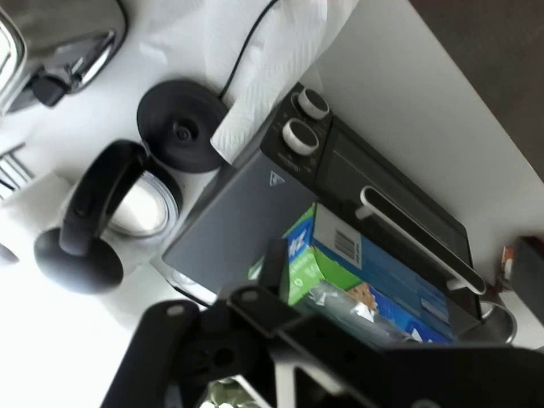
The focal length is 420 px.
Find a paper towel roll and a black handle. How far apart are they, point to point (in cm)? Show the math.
Paper towel roll: pixel (302, 23), depth ≈ 49.0 cm
Black handle: pixel (116, 169), depth ≈ 53.5 cm
Offset in the image plane ≈ 29.4 cm
Depth offset = 53.5 - 49.0 = 4.5 cm
Distance = sqrt(offset in the image plane^2 + depth offset^2) = sqrt(29.4^2 + 4.5^2) = 29.7 cm
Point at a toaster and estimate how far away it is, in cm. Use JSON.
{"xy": [38, 46], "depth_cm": 40.9}
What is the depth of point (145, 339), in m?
0.098
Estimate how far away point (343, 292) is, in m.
0.396
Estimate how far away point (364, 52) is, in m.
0.554
